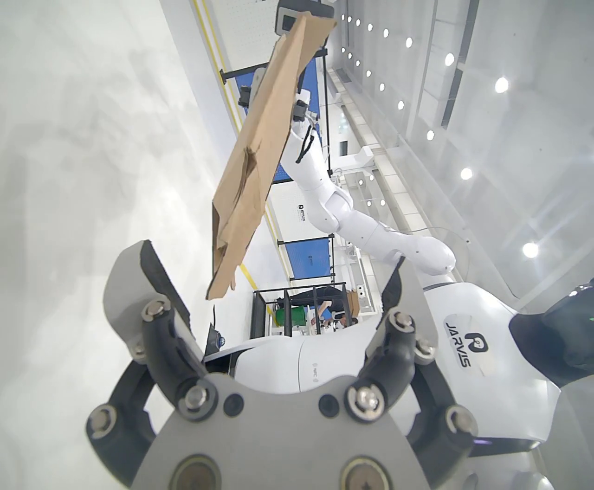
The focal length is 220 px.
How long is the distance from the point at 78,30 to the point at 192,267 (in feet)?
1.134

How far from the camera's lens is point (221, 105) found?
7.739ft

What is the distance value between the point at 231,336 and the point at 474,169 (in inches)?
174.45

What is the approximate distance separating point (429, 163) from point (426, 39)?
215.4cm

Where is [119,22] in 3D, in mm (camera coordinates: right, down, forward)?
(-222, -308, 267)

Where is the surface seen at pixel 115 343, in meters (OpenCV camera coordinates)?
(-0.181, 0.102, 0.231)

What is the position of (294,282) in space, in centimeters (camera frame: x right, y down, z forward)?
(20.8, 67.6, 444.0)

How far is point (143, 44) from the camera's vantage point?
12.43 inches

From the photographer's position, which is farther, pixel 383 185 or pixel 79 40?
pixel 383 185

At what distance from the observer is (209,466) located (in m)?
0.045

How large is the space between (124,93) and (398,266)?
380 millimetres

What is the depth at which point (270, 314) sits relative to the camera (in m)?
3.047

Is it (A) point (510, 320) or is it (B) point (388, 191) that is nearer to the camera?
(A) point (510, 320)

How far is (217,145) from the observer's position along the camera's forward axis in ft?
6.897

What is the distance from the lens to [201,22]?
203.4cm

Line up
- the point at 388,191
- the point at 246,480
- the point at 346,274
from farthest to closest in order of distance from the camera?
1. the point at 388,191
2. the point at 346,274
3. the point at 246,480

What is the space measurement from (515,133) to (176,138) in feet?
14.168

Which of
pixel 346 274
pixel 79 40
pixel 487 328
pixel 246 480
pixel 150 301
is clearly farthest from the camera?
pixel 346 274

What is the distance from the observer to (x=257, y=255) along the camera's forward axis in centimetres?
295.0

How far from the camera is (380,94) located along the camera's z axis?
5.187 meters

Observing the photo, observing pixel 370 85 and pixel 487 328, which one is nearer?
pixel 487 328

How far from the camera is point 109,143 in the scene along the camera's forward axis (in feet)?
0.817

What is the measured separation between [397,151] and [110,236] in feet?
19.853
